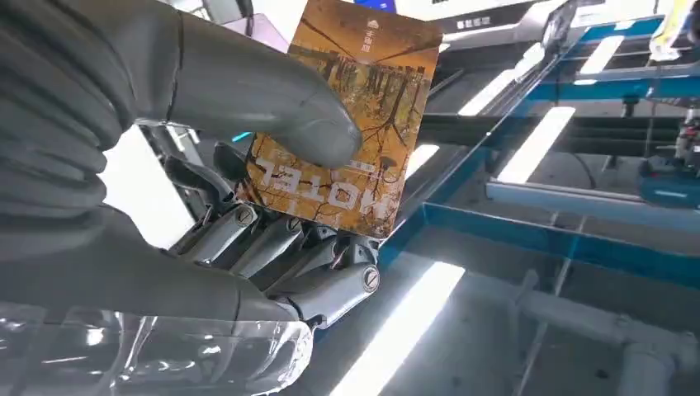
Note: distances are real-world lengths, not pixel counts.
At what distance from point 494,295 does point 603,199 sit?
2.933 ft

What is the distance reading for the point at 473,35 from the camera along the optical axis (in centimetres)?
559.0

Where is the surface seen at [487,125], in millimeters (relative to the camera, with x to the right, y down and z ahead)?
(1322, -730, 3450)

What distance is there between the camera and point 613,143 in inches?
114.27

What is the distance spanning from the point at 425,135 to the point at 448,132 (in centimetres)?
32.0

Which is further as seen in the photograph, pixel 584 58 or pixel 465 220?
pixel 584 58

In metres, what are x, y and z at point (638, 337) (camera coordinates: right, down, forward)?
(1.368, 0.653, 1.678)

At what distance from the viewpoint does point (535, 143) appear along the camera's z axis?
2.969m

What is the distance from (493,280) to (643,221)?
903 millimetres

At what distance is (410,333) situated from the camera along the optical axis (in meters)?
1.895

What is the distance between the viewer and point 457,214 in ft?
8.387

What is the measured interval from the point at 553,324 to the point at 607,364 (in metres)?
0.286

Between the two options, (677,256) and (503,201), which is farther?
(503,201)

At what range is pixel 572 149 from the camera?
308.8 cm

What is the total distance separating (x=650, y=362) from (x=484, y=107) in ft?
9.808

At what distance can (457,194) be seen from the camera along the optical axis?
114.32 inches

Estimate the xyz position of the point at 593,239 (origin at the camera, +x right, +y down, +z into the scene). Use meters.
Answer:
(1.480, 0.238, 2.161)

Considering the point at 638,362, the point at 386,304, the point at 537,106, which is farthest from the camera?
the point at 537,106

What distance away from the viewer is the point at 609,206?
2118 millimetres

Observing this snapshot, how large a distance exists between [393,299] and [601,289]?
1.252m

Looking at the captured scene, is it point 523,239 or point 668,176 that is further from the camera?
point 523,239

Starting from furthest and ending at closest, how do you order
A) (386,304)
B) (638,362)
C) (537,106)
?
(537,106) > (386,304) > (638,362)

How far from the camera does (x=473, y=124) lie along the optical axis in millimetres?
3537
